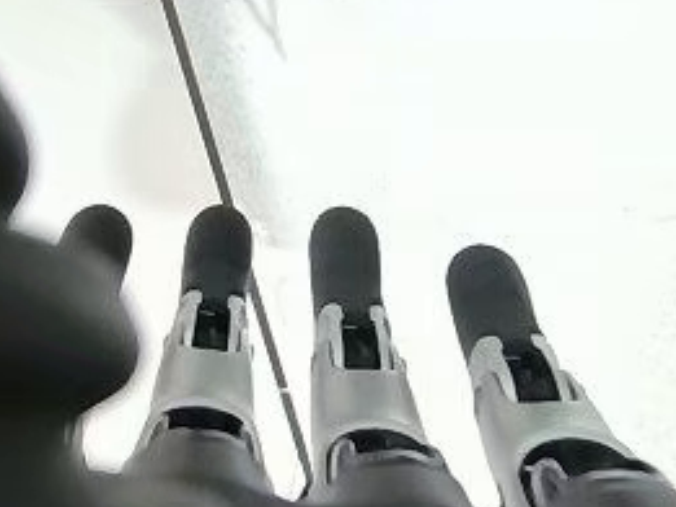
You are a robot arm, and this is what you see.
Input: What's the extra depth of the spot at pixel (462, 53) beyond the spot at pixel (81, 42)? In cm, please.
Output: roughly 17.2 cm
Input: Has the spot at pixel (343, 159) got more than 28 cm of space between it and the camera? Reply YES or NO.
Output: YES
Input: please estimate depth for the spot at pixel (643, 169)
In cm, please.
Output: roughly 58.9 cm
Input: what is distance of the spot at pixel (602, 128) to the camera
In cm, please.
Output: roughly 58.1 cm
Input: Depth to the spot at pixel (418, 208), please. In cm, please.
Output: roughly 60.9 cm
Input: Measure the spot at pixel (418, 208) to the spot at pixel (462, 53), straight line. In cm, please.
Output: roughly 11.9 cm
